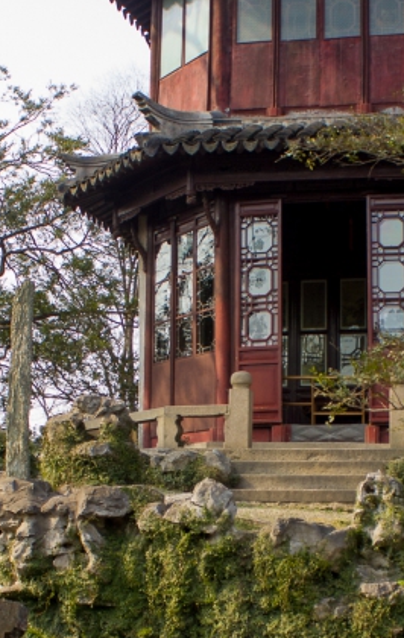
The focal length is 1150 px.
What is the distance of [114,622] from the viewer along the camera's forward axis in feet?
33.2

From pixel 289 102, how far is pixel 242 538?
7376 millimetres

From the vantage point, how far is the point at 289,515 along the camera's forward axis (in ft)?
34.3

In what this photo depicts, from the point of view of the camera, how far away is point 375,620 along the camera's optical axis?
360 inches

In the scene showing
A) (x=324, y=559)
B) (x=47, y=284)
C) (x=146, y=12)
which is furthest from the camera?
(x=47, y=284)

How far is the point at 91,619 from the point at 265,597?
1711 millimetres

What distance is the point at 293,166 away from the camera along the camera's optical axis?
46.8 ft

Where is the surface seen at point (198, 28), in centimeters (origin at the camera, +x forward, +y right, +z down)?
(1623, -5, -408)

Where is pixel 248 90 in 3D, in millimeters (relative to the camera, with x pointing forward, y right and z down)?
(15581, 624, -3080)

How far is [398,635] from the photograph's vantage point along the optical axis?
9.11 metres

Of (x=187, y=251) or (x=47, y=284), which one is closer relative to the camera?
(x=187, y=251)

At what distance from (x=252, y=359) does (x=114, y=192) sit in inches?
136

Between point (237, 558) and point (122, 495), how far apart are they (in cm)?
129

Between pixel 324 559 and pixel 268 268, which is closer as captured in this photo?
pixel 324 559

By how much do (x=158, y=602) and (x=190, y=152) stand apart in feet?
19.3

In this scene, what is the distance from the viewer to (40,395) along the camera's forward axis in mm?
27826

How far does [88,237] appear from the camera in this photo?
81.5 ft

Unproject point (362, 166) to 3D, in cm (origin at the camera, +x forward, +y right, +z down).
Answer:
(1435, 199, -190)

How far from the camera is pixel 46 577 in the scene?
1050cm

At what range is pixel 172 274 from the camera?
15734mm

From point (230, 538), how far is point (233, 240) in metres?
5.72

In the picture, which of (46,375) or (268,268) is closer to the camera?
(268,268)

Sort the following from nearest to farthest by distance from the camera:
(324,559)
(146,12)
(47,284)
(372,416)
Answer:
(324,559), (372,416), (146,12), (47,284)
